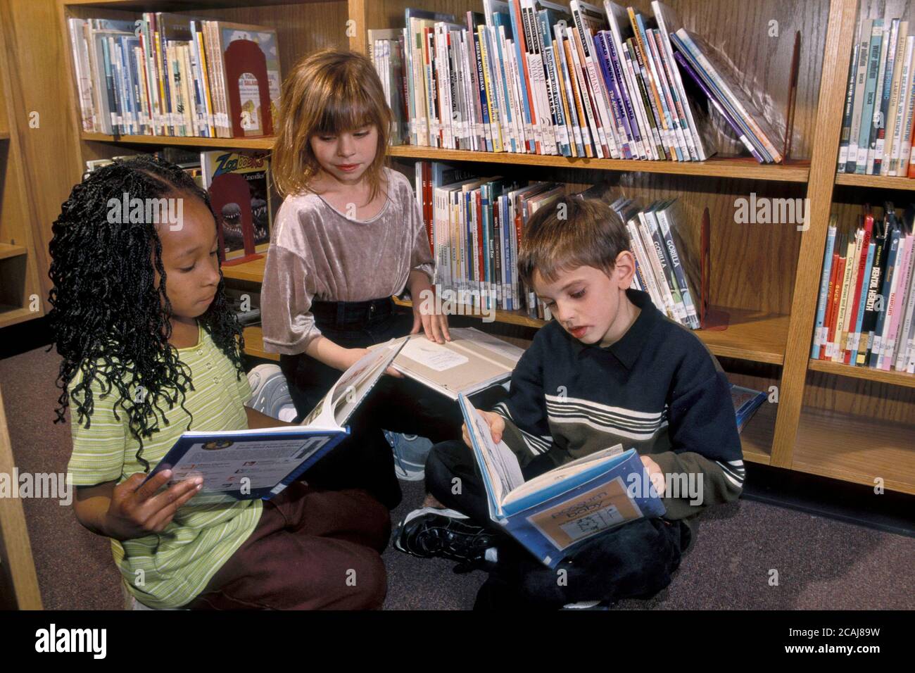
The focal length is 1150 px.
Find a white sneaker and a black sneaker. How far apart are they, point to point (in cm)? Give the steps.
White sneaker: at (271, 393), depth ≈ 219.4 cm
Black sneaker: at (445, 538), depth ≈ 182.2 cm
Difference across the image ≈ 39.6 cm
Depth difference = 219.4 - 182.2 = 37.2 cm
Straight-line distance = sqrt(difference across the image^2 + depth difference^2) = sqrt(39.6^2 + 37.2^2) = 54.3 cm
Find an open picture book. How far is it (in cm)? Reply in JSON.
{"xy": [273, 446], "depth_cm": 140.7}
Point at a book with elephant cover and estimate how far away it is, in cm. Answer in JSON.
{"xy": [559, 493], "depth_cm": 140.5}
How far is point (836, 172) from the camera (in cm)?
177.6
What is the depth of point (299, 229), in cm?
191.2
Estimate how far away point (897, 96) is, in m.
1.724
